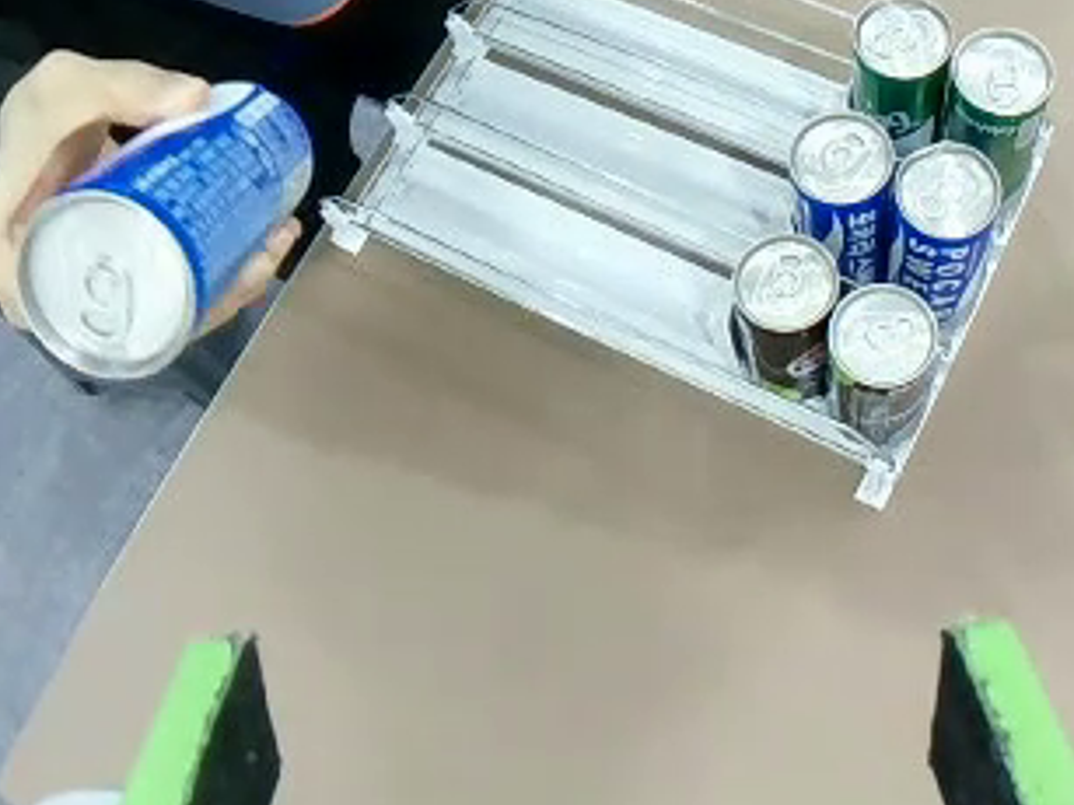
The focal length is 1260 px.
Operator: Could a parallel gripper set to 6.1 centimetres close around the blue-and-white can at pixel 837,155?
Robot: Yes
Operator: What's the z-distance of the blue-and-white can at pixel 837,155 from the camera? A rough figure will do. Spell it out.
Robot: Sixty centimetres
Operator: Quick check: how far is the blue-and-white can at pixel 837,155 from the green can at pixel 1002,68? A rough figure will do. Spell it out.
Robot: Ten centimetres
